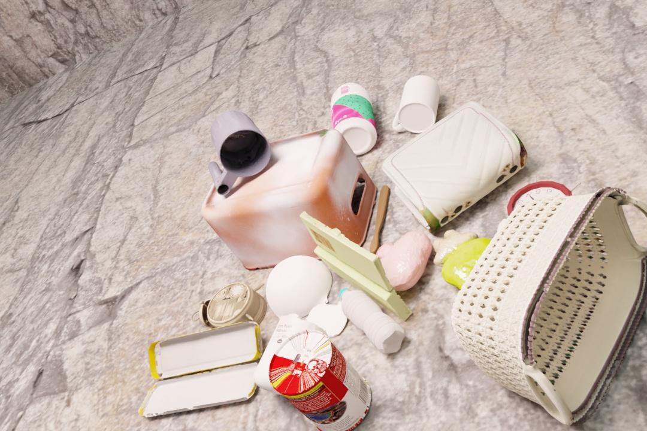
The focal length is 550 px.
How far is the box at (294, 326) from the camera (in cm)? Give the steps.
Edge pixels: (256, 384), (340, 304)
True span across the line of sight: about 16.7 cm
Span in the image = sqrt((340 - 256)^2 + (384 - 304)^2) = 116 px
Distance = focal length * true span / span in the image = 550 * 16.7 / 116 = 79.2 cm
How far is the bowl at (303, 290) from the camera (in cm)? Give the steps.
Edge pixels: (265, 286), (331, 286)
True span across the line of sight: about 10.7 cm
Span in the image = 331 - 265 = 66 px
Distance = focal length * true span / span in the image = 550 * 10.7 / 66 = 89.2 cm
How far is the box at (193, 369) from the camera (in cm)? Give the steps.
Edge pixels: (140, 415), (258, 325)
True span across the line of sight: about 23.0 cm
Span in the image = sqrt((258 - 140)^2 + (415 - 325)^2) = 148 px
Distance = focal length * true span / span in the image = 550 * 23.0 / 148 = 85.5 cm
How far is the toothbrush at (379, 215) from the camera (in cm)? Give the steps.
Edge pixels: (386, 185), (374, 253)
True span across the line of sight: about 11.9 cm
Span in the image = sqrt((386 - 374)^2 + (253 - 185)^2) = 69 px
Distance = focal length * true span / span in the image = 550 * 11.9 / 69 = 94.9 cm
